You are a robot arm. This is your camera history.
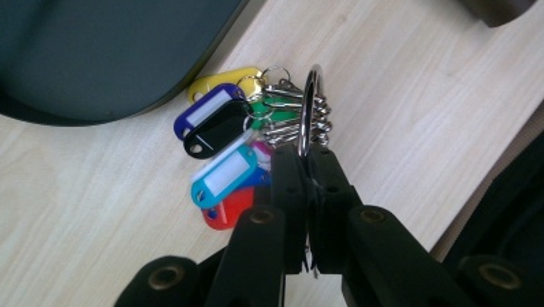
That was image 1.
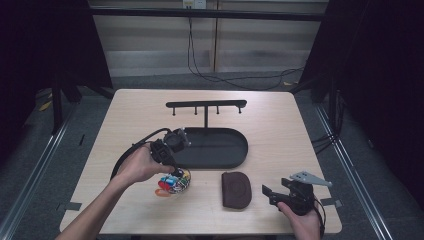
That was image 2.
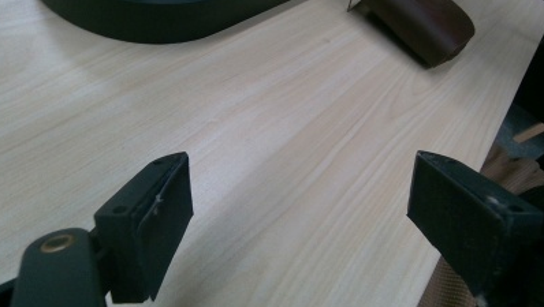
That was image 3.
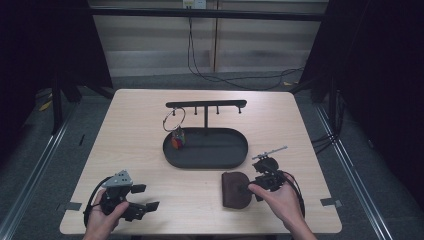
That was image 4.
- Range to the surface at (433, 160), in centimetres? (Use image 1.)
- I'd estimate 20.6 centimetres.
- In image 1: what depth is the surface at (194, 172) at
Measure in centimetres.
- 18.4 centimetres from the camera.
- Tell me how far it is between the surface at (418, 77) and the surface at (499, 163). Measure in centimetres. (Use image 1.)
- Around 13.7 centimetres, point to point.
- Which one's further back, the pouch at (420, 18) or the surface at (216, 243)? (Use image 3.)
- The pouch at (420, 18) is farther.
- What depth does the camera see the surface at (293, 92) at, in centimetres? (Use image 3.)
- 20.2 centimetres.
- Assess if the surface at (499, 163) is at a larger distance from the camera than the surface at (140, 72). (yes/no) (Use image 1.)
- yes
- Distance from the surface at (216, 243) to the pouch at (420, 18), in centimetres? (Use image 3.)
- Roughly 23.1 centimetres.
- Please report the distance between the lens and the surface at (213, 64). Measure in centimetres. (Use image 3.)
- About 19.5 centimetres.
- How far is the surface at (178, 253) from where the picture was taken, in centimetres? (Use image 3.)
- I'd say 13.5 centimetres.
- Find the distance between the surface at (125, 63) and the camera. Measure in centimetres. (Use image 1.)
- It's about 16.8 centimetres away.
